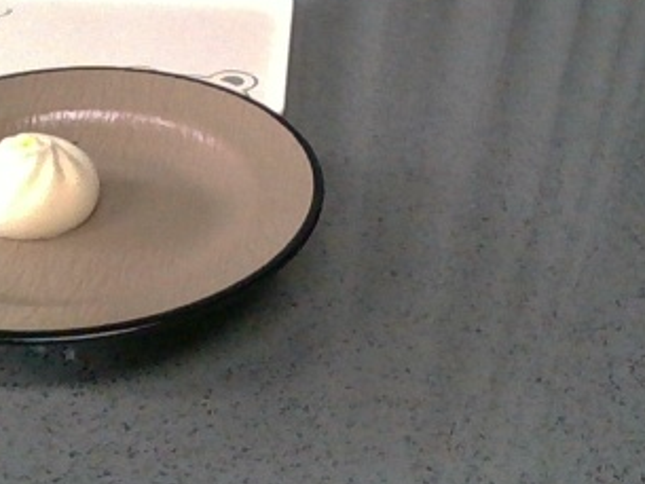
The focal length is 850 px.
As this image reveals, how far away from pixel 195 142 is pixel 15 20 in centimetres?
31.1

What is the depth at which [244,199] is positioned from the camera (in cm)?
38.9

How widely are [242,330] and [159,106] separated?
147 mm

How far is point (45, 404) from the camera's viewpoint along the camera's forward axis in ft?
1.042

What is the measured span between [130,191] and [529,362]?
0.199 m

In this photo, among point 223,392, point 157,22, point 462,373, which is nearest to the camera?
point 223,392

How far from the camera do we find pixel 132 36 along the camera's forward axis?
24.83 inches

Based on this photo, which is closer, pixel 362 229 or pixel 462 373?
pixel 462 373

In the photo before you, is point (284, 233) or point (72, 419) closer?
point (72, 419)

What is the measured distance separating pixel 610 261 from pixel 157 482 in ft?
0.827

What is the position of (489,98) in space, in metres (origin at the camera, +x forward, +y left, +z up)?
(0.585, -0.113, 0.099)

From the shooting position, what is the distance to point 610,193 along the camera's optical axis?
48.8 cm

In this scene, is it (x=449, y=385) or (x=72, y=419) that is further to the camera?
(x=449, y=385)

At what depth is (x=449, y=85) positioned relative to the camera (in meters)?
0.598

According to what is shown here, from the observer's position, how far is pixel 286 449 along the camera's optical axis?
312 millimetres

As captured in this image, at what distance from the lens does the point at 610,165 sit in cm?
51.4

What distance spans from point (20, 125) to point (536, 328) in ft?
0.902

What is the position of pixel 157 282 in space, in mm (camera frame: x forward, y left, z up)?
(338, 67, -16)

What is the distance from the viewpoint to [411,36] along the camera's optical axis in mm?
675

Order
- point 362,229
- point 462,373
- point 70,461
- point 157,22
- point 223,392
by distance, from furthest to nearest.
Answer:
point 157,22, point 362,229, point 462,373, point 223,392, point 70,461

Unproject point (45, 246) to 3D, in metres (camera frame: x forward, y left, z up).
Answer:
(0.362, 0.122, -0.002)

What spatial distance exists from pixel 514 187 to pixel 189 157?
0.185m

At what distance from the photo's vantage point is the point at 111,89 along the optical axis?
44.8 centimetres
